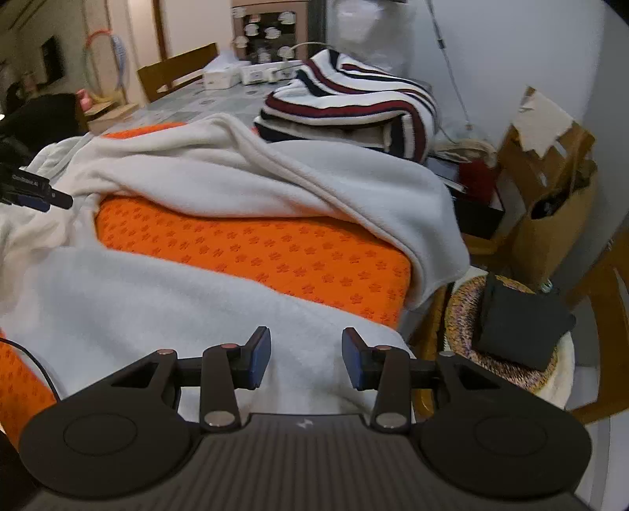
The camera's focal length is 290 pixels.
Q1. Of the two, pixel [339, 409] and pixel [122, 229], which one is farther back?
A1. pixel [122, 229]

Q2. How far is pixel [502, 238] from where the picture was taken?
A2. ~78 cm

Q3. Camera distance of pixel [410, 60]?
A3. ~79 cm

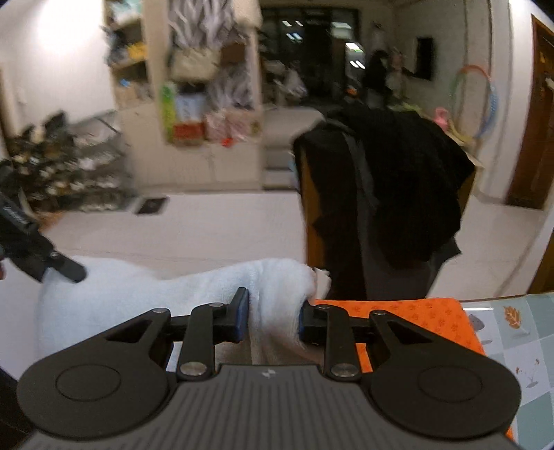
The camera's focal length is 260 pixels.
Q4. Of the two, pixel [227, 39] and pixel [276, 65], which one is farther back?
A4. pixel [276, 65]

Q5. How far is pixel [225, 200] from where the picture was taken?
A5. ~211 cm

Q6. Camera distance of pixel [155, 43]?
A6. ~157 cm

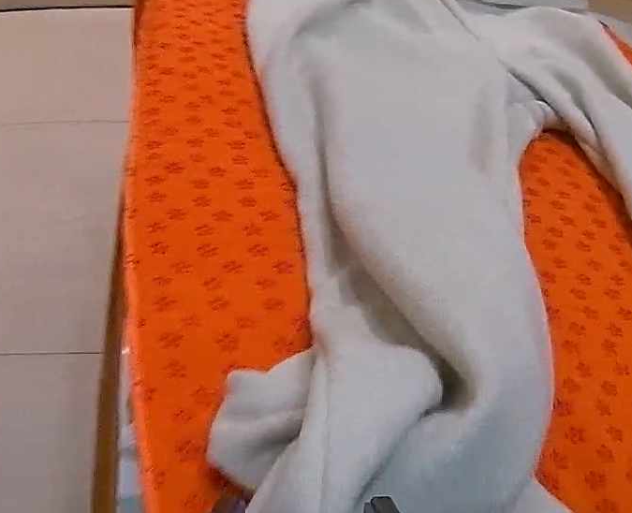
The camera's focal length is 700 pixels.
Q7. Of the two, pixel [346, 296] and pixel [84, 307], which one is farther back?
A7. pixel [84, 307]

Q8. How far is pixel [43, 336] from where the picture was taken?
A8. ~128 cm

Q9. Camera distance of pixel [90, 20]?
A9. ~230 cm

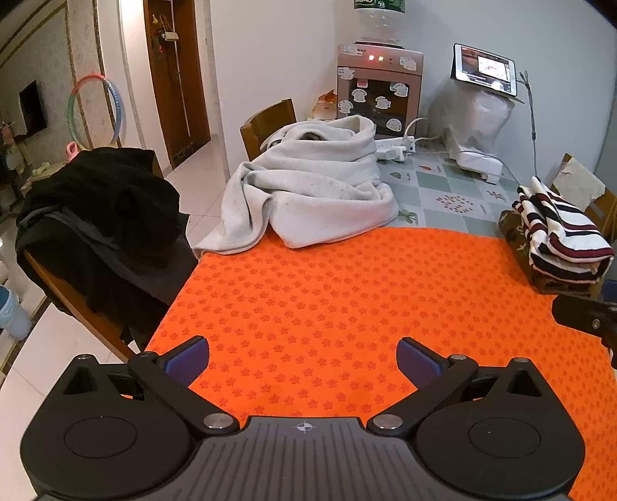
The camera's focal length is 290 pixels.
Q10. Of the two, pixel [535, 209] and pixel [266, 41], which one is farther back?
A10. pixel [266, 41]

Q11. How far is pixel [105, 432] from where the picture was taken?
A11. ~5 cm

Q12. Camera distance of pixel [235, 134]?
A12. ~121 cm

